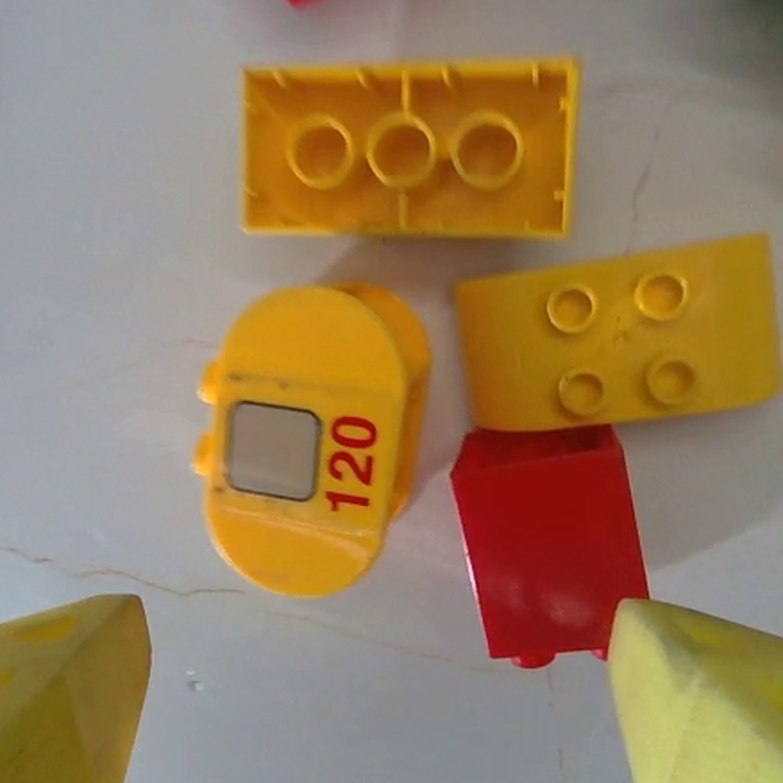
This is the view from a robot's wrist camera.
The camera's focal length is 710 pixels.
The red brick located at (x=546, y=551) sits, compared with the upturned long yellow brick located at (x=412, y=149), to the right in the photo.
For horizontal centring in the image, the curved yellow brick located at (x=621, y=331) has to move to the left.
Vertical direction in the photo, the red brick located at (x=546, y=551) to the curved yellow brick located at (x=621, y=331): up.
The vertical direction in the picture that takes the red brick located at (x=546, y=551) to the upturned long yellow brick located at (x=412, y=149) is up.
